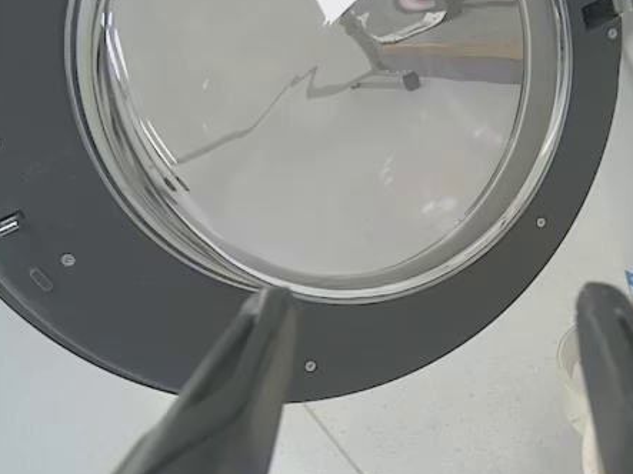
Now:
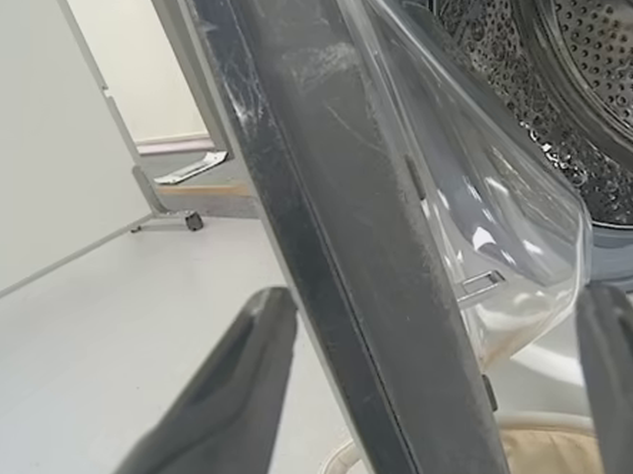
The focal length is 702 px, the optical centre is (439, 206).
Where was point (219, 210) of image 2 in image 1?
[435, 70]
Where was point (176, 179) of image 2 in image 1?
[396, 38]
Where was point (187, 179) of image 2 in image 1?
[407, 38]
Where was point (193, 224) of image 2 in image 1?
[410, 84]
